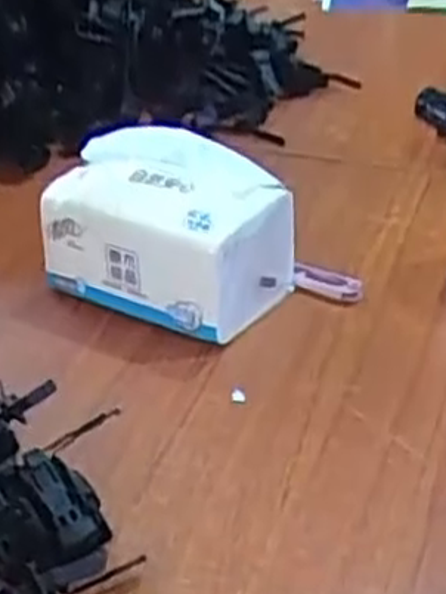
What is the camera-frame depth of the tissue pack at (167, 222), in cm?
61.2
